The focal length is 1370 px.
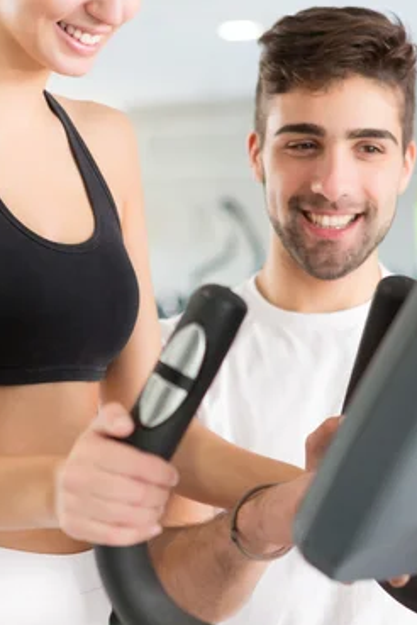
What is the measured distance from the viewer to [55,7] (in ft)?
4.11

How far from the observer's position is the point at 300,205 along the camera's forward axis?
6.06 ft

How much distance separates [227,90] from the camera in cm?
377

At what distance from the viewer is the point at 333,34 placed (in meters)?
1.84

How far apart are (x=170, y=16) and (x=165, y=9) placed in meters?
0.02

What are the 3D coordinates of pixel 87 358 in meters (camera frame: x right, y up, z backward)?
(-0.12, -0.05, -1.35)

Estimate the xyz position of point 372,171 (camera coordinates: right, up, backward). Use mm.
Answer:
(219, 188, -1837)

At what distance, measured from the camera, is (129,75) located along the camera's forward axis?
3447mm

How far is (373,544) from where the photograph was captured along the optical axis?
0.64m

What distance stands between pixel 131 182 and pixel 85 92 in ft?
5.98

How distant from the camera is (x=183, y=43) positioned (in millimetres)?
3665

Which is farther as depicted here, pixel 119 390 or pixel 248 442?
pixel 248 442

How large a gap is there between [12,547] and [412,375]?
2.62ft

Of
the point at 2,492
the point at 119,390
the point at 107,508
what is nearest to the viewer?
the point at 107,508

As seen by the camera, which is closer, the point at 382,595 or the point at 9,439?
the point at 9,439

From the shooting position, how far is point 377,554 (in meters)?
0.66

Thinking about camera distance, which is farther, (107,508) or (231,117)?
(231,117)

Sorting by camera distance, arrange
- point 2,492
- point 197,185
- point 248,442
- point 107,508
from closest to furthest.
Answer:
point 107,508 < point 2,492 < point 248,442 < point 197,185

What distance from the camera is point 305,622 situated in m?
1.70

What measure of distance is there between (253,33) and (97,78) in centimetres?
67

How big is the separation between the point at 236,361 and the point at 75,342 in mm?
542

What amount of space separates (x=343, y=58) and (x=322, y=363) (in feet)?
1.32

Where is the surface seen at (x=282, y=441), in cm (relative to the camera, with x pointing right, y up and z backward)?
(9, -17, -177)
